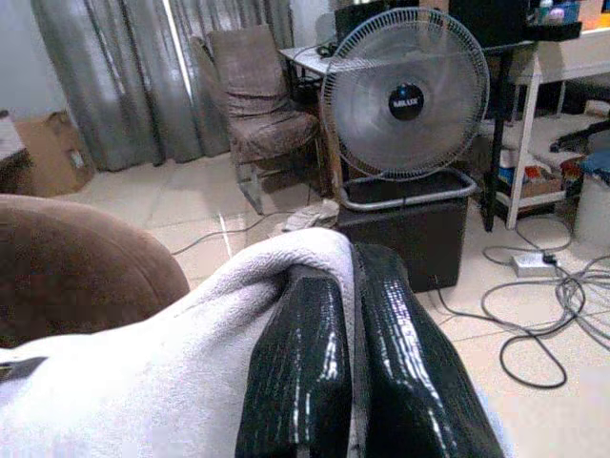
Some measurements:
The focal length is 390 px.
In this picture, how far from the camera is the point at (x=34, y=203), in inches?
25.2
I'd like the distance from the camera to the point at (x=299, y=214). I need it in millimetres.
1642
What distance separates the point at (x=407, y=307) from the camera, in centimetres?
6.9
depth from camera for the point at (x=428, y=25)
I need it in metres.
1.004
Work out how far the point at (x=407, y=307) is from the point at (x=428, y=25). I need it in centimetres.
111.9
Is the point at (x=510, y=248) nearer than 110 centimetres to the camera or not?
Nope
